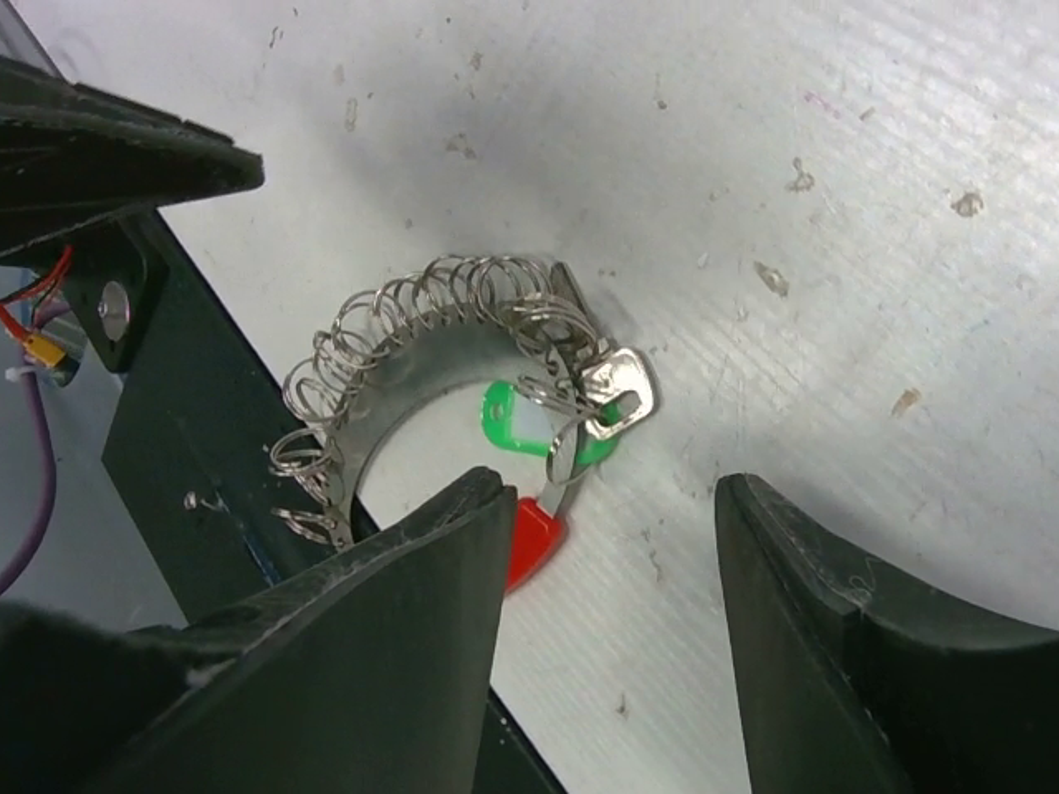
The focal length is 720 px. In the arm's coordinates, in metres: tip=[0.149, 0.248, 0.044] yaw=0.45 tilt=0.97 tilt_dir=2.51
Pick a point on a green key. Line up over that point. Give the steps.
Green key: at (515, 422)
Spot straight below the gripper: (705, 460)
Error right in the image ≈ -0.062 m
Error up in the image ≈ 0.007 m
Image right, in the arm's axes = (cos(yaw), sin(yaw)) = (cos(0.45), sin(0.45)) = (0.900, 0.435)
Image up, in the arm's axes = (-sin(yaw), cos(yaw)) = (-0.435, 0.900)
Move = error right × image right + error up × image up = -0.062 × (0.900, 0.435) + 0.007 × (-0.435, 0.900) = (-0.059, -0.021) m
New position = tip + move = (0.149, 0.248) + (-0.059, -0.021) = (0.090, 0.227) m
Distance to move = √((-0.059)² + (-0.021)²) = 0.063 m
Lined up before moving (within 0.02 m)? 0.063 ≥ 0.02, so no
